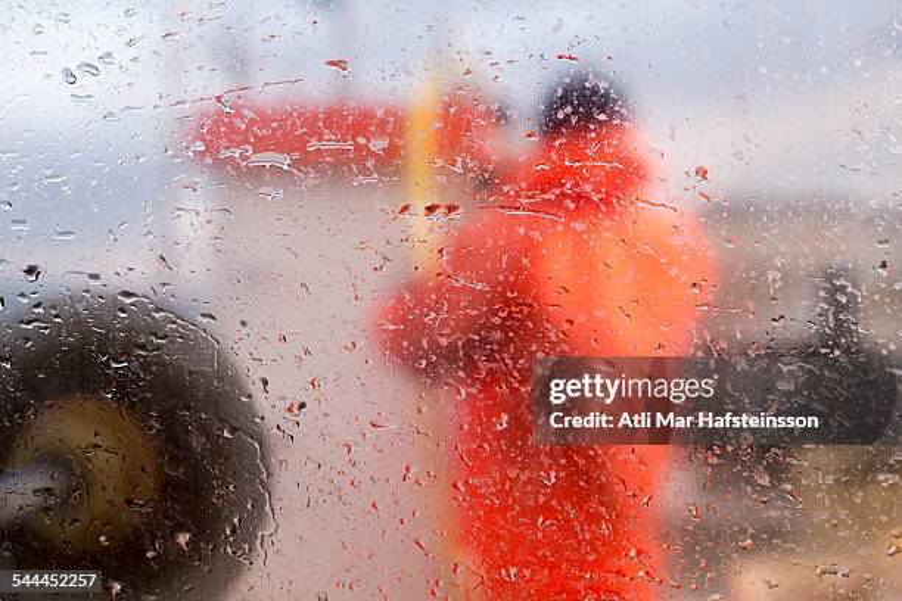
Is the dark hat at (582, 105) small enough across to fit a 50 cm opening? Yes
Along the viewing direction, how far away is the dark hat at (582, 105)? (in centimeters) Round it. 238
